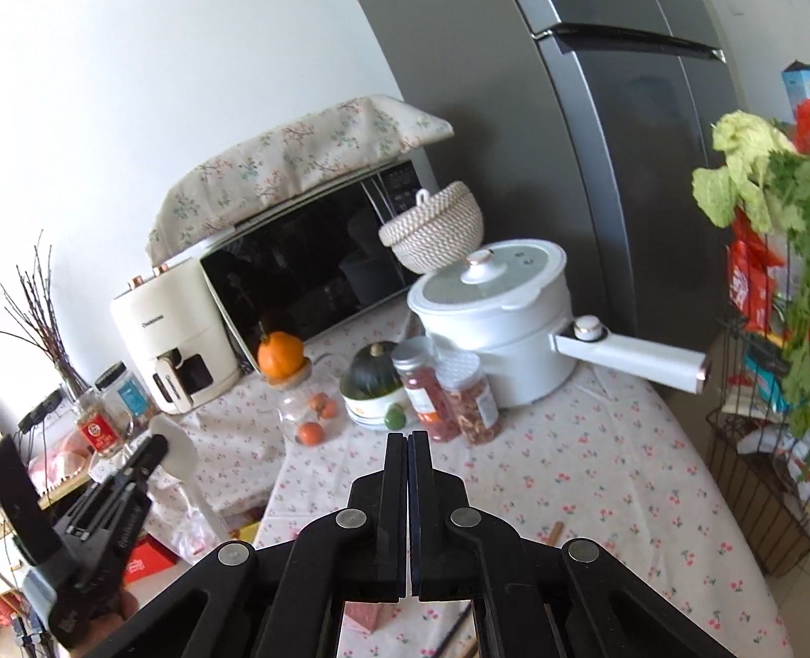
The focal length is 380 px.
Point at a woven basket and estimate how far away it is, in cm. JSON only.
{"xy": [436, 228], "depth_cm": 54.6}
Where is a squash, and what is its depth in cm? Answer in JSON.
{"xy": [375, 390], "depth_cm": 57.8}
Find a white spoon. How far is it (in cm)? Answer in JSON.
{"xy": [177, 456], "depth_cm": 25.3}
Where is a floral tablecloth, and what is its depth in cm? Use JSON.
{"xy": [582, 481], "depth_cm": 37.9}
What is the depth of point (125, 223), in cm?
74.5
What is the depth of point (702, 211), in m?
0.644
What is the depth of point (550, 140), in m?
0.567
